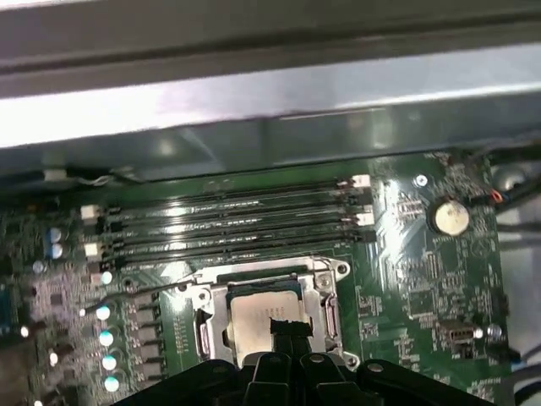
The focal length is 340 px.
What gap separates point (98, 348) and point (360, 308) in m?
0.159

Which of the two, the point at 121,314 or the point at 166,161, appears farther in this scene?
the point at 121,314

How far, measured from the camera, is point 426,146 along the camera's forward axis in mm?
183

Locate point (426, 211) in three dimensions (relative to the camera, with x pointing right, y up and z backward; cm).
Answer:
(9.5, -0.2, -20.1)

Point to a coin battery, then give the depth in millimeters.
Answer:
(448,216), 195 millimeters

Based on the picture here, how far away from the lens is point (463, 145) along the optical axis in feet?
0.630

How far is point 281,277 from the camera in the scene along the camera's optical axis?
0.194 meters

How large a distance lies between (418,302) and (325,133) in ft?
0.442

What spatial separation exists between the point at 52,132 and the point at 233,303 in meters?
0.158

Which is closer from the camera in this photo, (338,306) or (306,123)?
(306,123)

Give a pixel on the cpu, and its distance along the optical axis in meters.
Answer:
(252, 312), 0.191 meters

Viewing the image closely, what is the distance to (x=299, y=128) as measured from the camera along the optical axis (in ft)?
0.362

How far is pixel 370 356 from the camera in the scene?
0.206 m

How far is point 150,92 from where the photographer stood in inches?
1.89

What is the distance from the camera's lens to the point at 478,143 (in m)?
0.190

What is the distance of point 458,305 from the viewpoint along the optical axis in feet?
0.662

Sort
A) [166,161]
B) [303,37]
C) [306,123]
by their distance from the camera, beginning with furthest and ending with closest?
[166,161]
[306,123]
[303,37]

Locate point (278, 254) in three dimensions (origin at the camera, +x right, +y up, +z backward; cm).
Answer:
(0.6, -2.7, -19.8)

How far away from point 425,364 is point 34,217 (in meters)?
0.252
